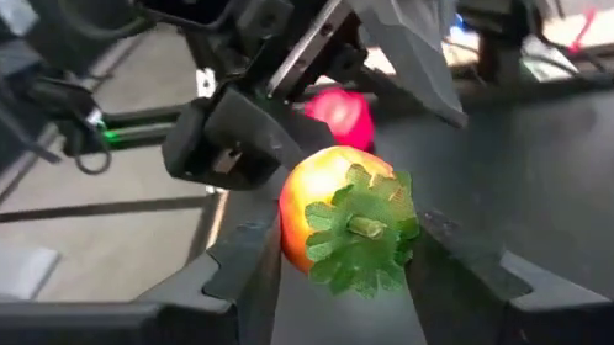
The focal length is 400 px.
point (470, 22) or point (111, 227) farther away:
point (111, 227)
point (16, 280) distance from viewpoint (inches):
21.5
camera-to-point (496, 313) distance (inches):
2.5
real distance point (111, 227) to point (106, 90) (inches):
52.7
